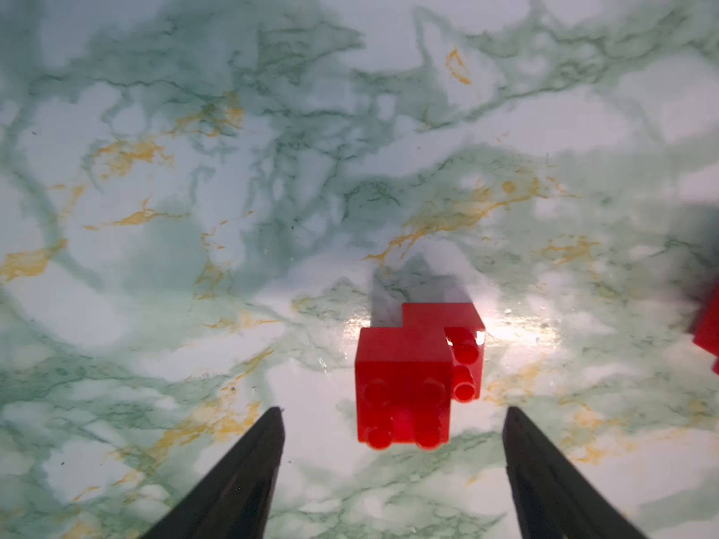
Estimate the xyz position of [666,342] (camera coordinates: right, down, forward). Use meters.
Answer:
(0.118, 0.026, 0.107)

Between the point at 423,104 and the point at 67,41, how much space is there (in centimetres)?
11.4

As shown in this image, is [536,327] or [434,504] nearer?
[536,327]

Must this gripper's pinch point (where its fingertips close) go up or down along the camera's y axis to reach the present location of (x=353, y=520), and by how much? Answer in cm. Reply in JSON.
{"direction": "down", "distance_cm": 7.5}

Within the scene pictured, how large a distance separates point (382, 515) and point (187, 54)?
0.661 ft

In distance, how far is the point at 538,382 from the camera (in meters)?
0.120

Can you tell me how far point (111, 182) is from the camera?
11.7 cm

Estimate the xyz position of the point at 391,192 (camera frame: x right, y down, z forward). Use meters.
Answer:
(0.012, -0.026, 0.104)

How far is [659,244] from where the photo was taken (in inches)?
3.74

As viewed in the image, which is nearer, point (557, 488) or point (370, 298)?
point (557, 488)

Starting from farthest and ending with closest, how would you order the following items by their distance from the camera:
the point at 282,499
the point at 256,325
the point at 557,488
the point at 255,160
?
the point at 282,499, the point at 256,325, the point at 255,160, the point at 557,488

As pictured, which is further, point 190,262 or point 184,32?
point 190,262

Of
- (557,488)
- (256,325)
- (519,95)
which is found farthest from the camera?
(256,325)

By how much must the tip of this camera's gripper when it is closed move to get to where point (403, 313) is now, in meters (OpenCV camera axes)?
(0.008, -0.030, 0.017)

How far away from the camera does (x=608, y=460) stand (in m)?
0.128

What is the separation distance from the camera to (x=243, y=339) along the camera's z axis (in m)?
0.135

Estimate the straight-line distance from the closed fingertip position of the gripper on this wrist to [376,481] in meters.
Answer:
0.072

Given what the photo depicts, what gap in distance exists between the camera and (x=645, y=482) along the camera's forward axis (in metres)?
0.130

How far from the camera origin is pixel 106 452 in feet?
0.550

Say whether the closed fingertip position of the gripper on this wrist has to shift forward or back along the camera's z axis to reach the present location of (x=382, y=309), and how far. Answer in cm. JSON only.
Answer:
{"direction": "forward", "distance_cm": 2.3}

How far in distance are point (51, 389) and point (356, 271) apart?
155mm

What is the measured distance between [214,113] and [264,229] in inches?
1.55

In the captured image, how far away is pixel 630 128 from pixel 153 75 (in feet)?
0.502

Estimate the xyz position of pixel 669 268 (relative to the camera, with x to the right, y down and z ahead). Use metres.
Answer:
(0.110, 0.000, 0.097)

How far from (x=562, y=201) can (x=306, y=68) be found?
3.69 inches

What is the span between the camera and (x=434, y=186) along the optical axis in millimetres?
101

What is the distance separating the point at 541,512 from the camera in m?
0.077
